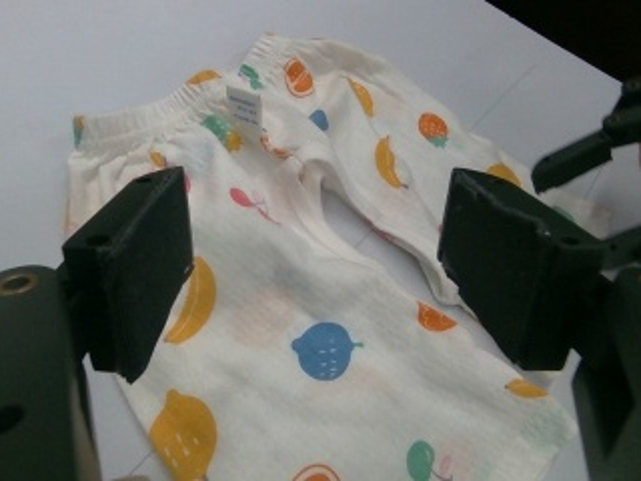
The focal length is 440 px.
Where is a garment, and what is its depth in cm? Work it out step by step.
Position in the image: (317, 377)
Edges: (149, 435), (360, 253)
Size in pixels = sqrt((360 - 149)^2 + (435 - 253)^2) = 279 px
Physical size: about 13.6 cm
Depth = focal length * physical size / size in pixels = 440 * 13.6 / 279 = 21.4 cm
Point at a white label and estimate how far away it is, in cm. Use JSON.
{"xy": [245, 101], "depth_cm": 26.2}
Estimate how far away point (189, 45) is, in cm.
30.2
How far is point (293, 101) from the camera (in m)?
0.30
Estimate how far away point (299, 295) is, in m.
0.22
